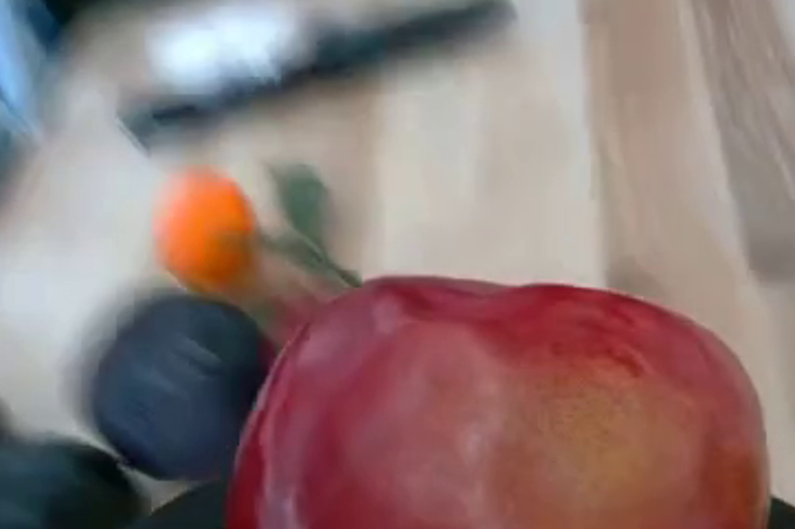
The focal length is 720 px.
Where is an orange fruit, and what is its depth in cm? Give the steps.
Location: (205, 220)
Edges: (154, 231), (255, 231)
Span in pixels = 255 - 154 = 101 px
Real span ≈ 3.8 cm
Depth = focal length × real span / span in pixels = 720 × 3.8 / 101 = 27.1 cm
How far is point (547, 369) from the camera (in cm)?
7.0
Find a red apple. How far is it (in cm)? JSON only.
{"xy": [497, 516], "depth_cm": 6.5}
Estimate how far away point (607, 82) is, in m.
0.285
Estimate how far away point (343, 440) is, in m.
0.070
